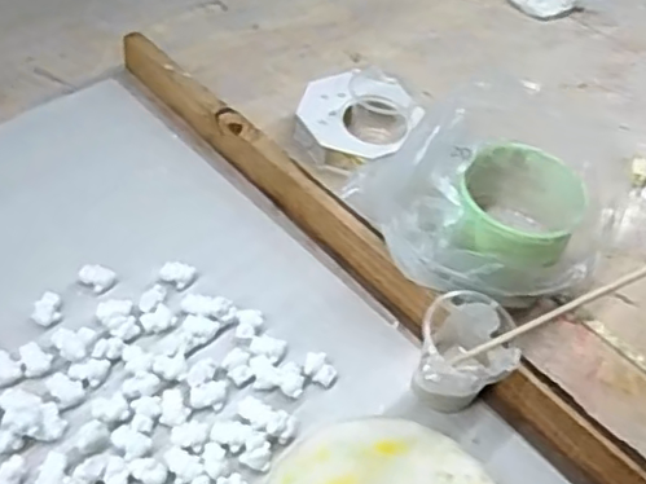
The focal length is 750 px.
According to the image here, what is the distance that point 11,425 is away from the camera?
1.601 ft

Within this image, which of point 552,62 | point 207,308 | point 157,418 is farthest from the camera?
point 552,62

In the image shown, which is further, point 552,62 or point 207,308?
point 552,62

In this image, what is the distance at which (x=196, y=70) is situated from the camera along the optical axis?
30.68 inches

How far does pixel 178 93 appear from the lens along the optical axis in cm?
70.7

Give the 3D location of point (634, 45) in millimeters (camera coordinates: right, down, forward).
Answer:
(371, -234, 893)

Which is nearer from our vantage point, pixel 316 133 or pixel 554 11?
pixel 316 133

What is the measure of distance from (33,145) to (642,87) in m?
0.65

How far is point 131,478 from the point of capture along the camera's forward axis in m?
0.49

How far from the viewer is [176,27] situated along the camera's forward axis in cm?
82.5

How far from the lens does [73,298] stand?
0.57 metres

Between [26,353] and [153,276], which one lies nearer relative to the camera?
[26,353]

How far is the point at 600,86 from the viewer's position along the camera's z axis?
0.84 m

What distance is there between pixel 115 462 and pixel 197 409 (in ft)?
0.21

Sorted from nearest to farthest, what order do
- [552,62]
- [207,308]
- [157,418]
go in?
[157,418] → [207,308] → [552,62]

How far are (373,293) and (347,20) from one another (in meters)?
0.40

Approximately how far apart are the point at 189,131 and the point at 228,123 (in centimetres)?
5.4

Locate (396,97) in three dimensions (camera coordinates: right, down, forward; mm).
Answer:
(70, -138, 715)

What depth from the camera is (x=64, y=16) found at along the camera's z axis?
2.636ft

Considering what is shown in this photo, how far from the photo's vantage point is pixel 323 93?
0.72 metres

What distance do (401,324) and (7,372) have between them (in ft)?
0.95

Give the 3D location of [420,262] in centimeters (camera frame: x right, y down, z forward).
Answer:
(7.3, 1.5, 57.0)

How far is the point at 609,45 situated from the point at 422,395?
542mm
